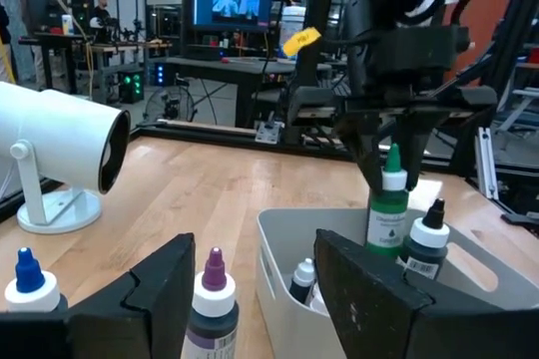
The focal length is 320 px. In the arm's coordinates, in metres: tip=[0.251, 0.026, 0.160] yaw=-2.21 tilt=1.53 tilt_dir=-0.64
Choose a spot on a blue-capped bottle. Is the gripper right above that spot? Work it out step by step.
Blue-capped bottle: pixel (32, 292)
Where the gripper would land: below the image
Offset right in the image ≈ -0.115 m
Offset up in the image ≈ 0.052 m
Image right, in the arm's axes = (cos(yaw), sin(yaw)) = (cos(-2.21), sin(-2.21)) = (-0.597, -0.803)
Image up, in the arm's axes = (-sin(yaw), cos(yaw)) = (0.803, -0.597)
Move = offset right · image right + offset up · image up = -0.115 · (-0.597, -0.803) + 0.052 · (0.803, -0.597) = (0.110, 0.061) m
New position = tip + move = (0.251, 0.026) + (0.110, 0.061) = (0.361, 0.087) m
Length of the move = √(0.110² + 0.061²) = 0.126 m
Lined up (within 0.02 m)? 0.126 ≥ 0.02, so no
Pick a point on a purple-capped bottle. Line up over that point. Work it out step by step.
Purple-capped bottle: pixel (212, 330)
Where the gripper would land: below the image
Offset right in the image ≈ -0.009 m
Offset up in the image ≈ 0.047 m
Image right, in the arm's axes = (cos(yaw), sin(yaw)) = (cos(-2.21), sin(-2.21)) = (-0.597, -0.803)
Image up, in the arm's axes = (-sin(yaw), cos(yaw)) = (0.803, -0.597)
Move = offset right · image right + offset up · image up = -0.009 · (-0.597, -0.803) + 0.047 · (0.803, -0.597) = (0.043, -0.021) m
New position = tip + move = (0.251, 0.026) + (0.043, -0.021) = (0.294, 0.005) m
Length of the move = √(0.043² + (-0.021)²) = 0.048 m
Lined up before moving (within 0.02 m)? 0.048 ≥ 0.02, so no
